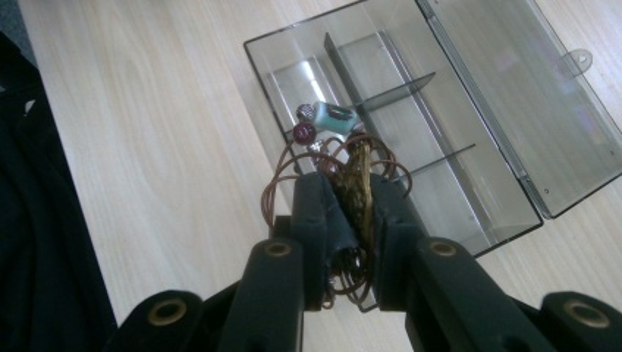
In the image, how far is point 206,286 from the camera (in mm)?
223

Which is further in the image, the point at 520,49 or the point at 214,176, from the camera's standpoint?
the point at 520,49

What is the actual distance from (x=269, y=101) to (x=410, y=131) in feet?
0.366

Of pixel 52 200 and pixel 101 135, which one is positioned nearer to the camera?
pixel 101 135

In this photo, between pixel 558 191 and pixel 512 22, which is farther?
pixel 512 22

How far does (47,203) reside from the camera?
0.294 m

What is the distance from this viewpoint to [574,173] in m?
0.241

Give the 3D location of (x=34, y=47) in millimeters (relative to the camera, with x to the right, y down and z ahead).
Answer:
(-224, -104, 257)

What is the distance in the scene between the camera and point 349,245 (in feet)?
0.269

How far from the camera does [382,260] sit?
7.4 cm

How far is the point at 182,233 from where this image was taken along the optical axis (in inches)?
9.04

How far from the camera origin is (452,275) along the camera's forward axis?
2.40 inches

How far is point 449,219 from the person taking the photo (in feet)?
0.764

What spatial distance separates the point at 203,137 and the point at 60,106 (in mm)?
116

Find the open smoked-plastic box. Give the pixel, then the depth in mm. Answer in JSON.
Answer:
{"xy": [410, 66], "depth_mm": 254}

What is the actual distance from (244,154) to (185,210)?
0.059m

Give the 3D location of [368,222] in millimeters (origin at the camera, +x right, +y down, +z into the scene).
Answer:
(15, 12, 83)

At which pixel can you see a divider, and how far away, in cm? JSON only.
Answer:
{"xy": [396, 88], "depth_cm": 24.6}

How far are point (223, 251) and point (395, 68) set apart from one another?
193 mm
